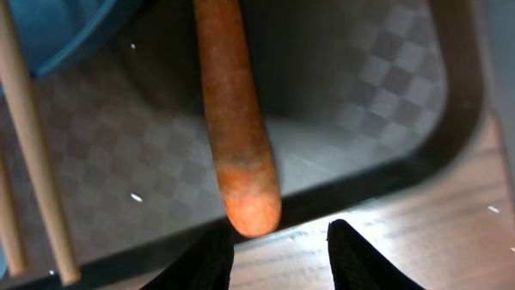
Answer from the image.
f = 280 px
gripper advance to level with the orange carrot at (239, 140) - 1.4 inches
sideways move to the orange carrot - left 0.6 inches
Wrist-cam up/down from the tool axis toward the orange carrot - up
